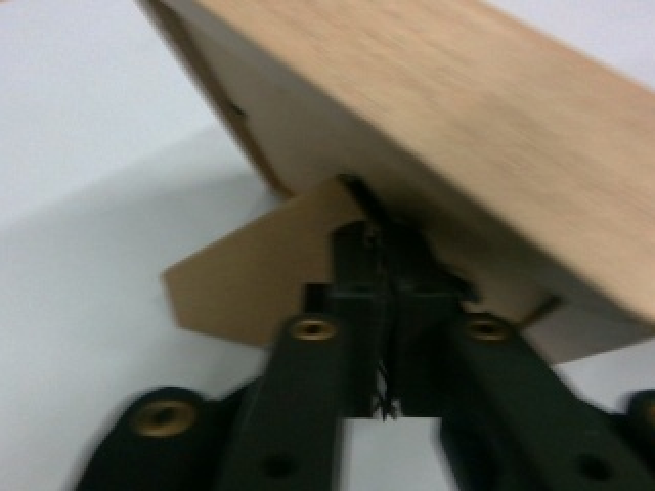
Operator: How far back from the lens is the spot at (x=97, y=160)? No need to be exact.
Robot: Its depth is about 19 cm.
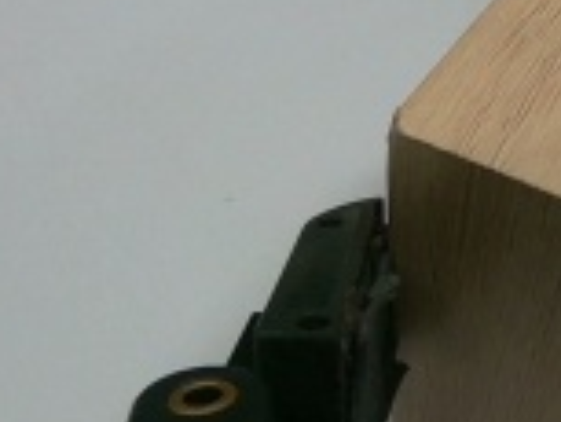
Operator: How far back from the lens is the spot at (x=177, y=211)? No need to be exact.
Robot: Its depth is about 23 cm.
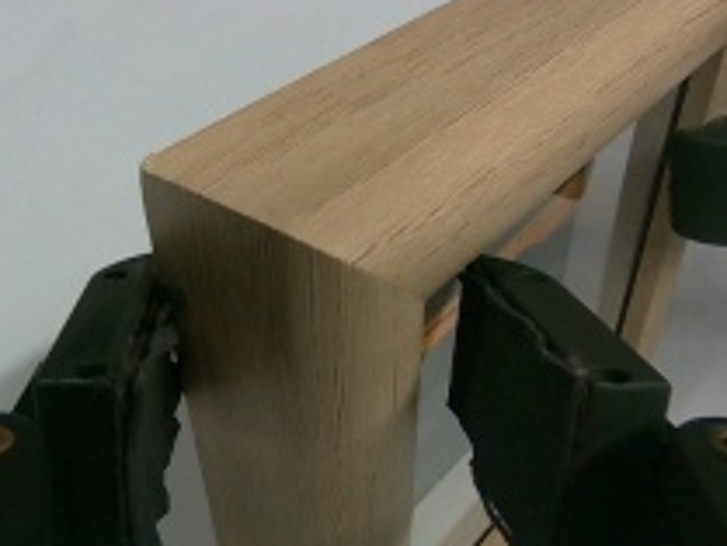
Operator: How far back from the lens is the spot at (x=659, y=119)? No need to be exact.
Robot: Its depth is about 14 cm.
